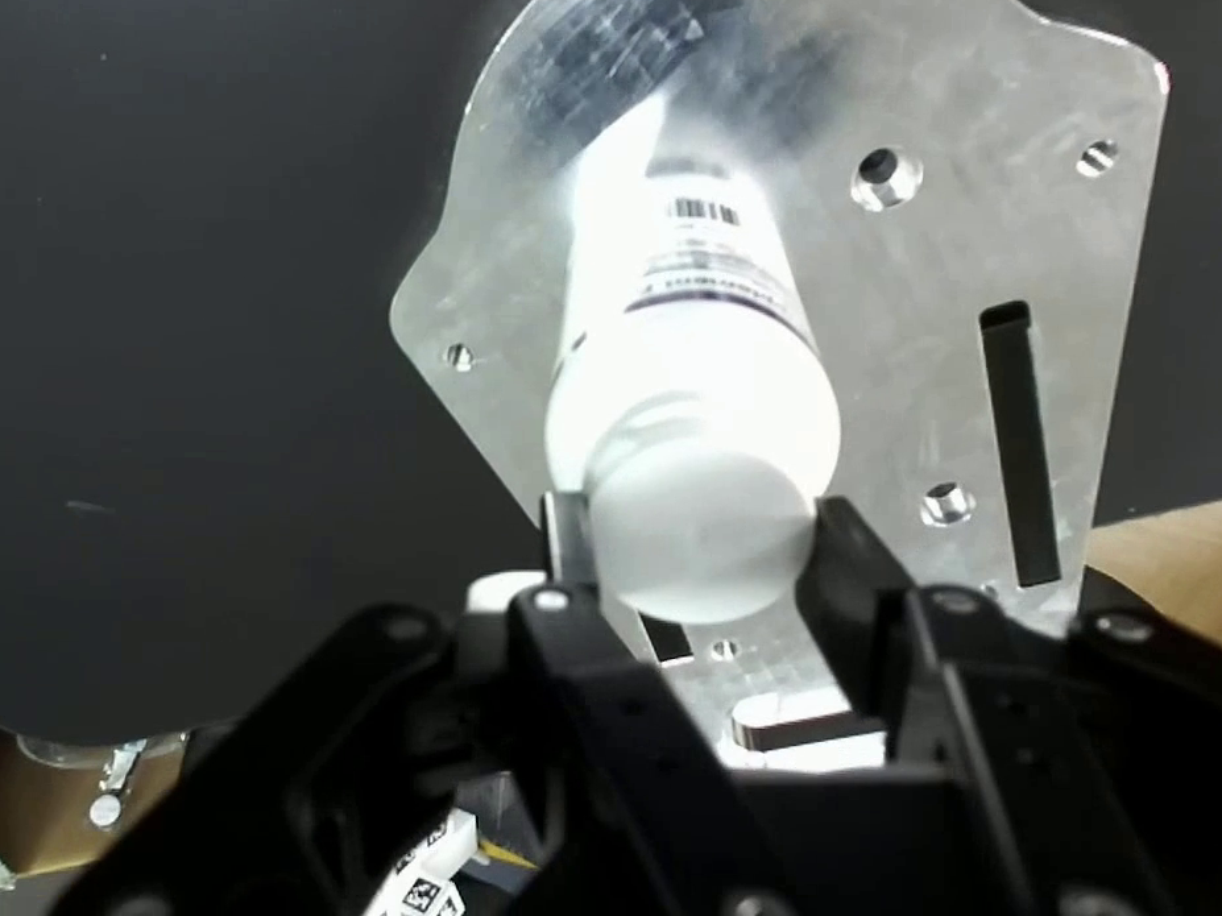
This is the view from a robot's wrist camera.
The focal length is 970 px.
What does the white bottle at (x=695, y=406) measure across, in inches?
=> 2.0 inches
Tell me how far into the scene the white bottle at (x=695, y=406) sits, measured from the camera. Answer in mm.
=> 159 millimetres
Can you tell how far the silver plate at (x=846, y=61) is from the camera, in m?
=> 0.216 metres
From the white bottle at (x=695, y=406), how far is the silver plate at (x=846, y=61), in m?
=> 0.107 metres
